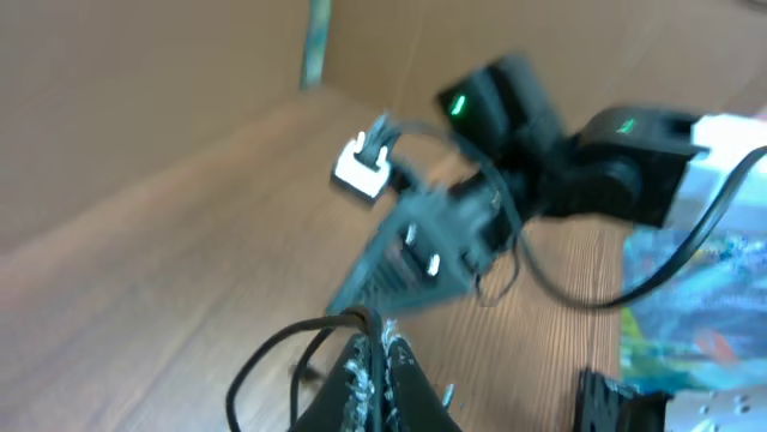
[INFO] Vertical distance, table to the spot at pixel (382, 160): 32 cm
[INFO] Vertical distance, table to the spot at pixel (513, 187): 33 cm
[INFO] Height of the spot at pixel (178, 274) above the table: 0 cm
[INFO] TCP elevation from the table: 40 cm
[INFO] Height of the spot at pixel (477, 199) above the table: 32 cm
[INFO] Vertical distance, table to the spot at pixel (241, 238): 0 cm
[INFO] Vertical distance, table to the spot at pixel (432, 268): 32 cm
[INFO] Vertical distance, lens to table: 48 cm
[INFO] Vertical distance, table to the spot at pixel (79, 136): 11 cm
